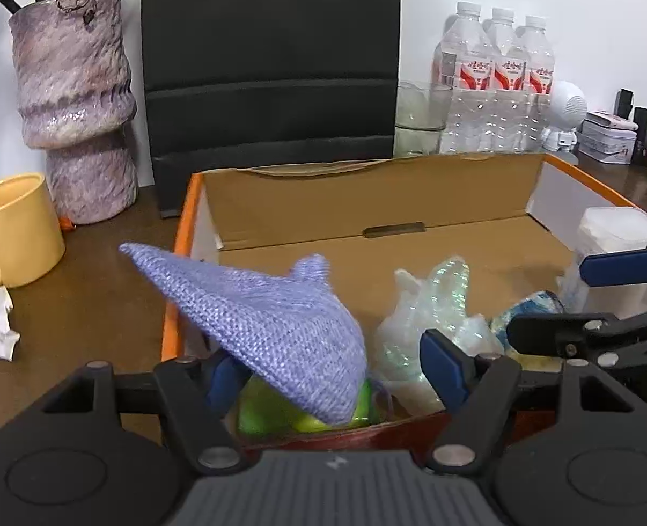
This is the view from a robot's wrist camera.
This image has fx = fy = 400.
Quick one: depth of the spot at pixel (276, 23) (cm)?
32.6 cm

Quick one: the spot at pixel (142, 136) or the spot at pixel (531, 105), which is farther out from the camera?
the spot at pixel (531, 105)

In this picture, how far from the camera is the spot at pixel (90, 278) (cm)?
30.0 cm

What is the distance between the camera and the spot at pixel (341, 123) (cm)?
39.3 cm

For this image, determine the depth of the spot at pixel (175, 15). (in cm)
29.6 cm

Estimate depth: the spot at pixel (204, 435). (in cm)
6.7 cm

